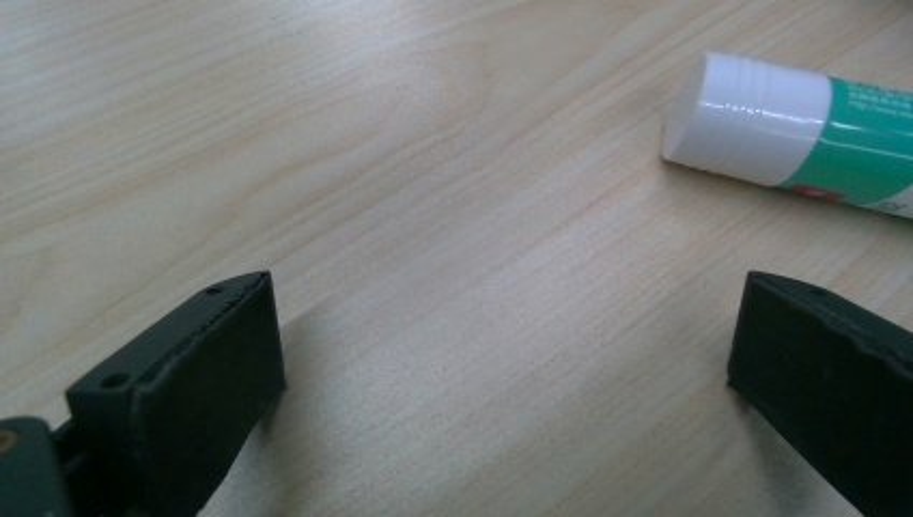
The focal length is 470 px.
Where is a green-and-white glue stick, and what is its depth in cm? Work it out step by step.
Pixel: (804, 132)
Endpoints: (785, 185), (811, 71)
Span in pixels = sqrt((811 - 785)^2 + (185 - 71)^2) = 117 px
True span: about 2.5 cm
Depth = focal length * true span / span in pixels = 470 * 2.5 / 117 = 10.0 cm
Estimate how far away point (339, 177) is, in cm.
12.2
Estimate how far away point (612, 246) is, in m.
0.112
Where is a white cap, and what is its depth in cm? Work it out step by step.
Pixel: (752, 104)
Endpoints: (733, 175), (761, 62)
Span in pixels = sqrt((761 - 733)^2 + (175 - 62)^2) = 116 px
True span: about 2.5 cm
Depth = focal length * true span / span in pixels = 470 * 2.5 / 116 = 10.1 cm
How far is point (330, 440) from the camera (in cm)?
9.4
